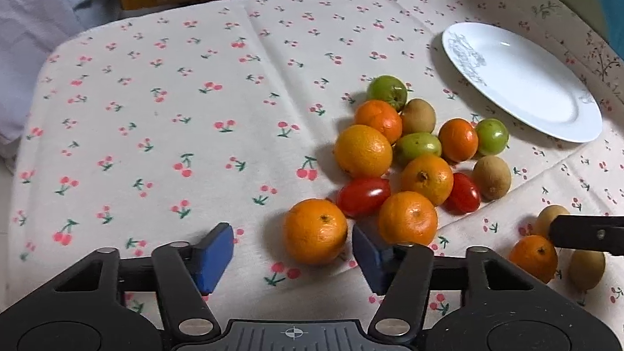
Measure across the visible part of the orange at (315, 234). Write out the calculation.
Actual size ≈ 3.2 cm
Edges: (315, 199), (315, 264)
Apparent size = 264 - 199 = 65 px
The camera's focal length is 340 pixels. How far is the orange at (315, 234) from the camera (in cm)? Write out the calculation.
Distance = focal length · actual size / apparent size = 340 · 3.2 / 65 = 16.7 cm
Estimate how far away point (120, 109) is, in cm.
23.4
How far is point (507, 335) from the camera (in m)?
0.050
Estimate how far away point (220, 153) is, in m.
0.212
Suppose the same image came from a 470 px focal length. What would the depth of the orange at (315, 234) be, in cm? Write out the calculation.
Distance = focal length · actual size / apparent size = 470 · 3.2 / 65 = 23.1 cm
